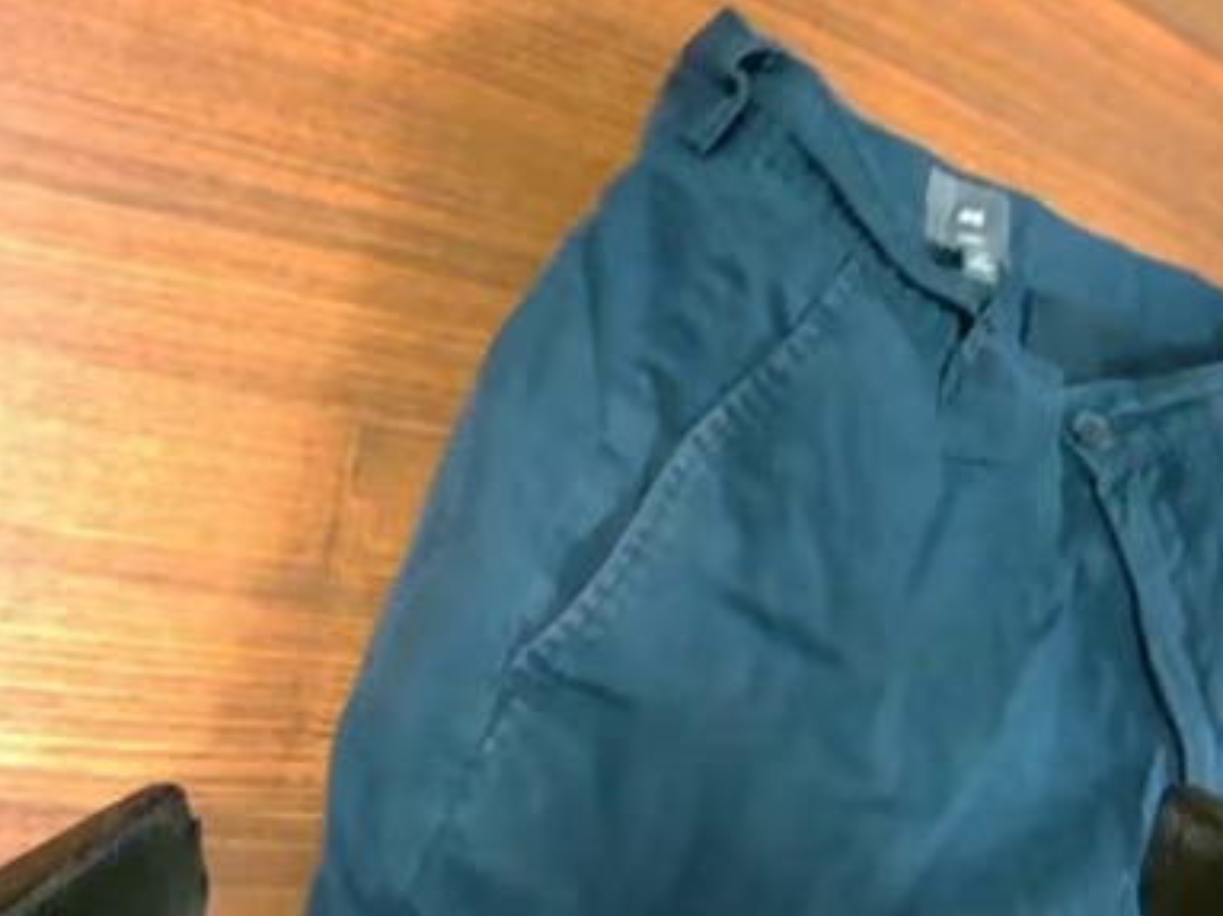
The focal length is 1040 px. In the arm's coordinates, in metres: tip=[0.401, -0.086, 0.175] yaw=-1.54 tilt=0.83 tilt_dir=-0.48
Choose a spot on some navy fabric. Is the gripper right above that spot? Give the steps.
Navy fabric: at (895, 576)
Spot straight below the gripper: (342, 770)
Error right in the image: about 0.169 m
Error up in the image: about 0.058 m
Image right, in the arm's axes = (cos(yaw), sin(yaw)) = (cos(-1.54), sin(-1.54)) = (0.031, -1.000)
Image up, in the arm's axes = (-sin(yaw), cos(yaw)) = (1.000, 0.031)
Move = error right * image right + error up * image up = 0.169 * (0.031, -1.000) + 0.058 * (1.000, 0.031) = (0.063, -0.167) m
Target = tip + move = (0.401, -0.086) + (0.063, -0.167) = (0.464, -0.253) m
Length of the move = sqrt(0.063^2 + (-0.167)^2) = 0.178 m
Lined up (within 0.02 m)? 0.178 >= 0.02, so no
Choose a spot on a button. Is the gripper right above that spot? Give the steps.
Button: at (1096, 432)
Spot straight below the gripper: (342, 770)
Error right in the image: about 0.269 m
Error up in the image: about 0.120 m
Image right, in the arm's axes = (cos(yaw), sin(yaw)) = (cos(-1.54), sin(-1.54)) = (0.031, -1.000)
Image up, in the arm's axes = (-sin(yaw), cos(yaw)) = (1.000, 0.031)
Move = error right * image right + error up * image up = 0.269 * (0.031, -1.000) + 0.120 * (1.000, 0.031) = (0.128, -0.265) m
Target = tip + move = (0.401, -0.086) + (0.128, -0.265) = (0.529, -0.351) m
Length of the move = sqrt(0.128^2 + (-0.265)^2) = 0.294 m
Lined up (within 0.02 m)? 0.294 >= 0.02, so no
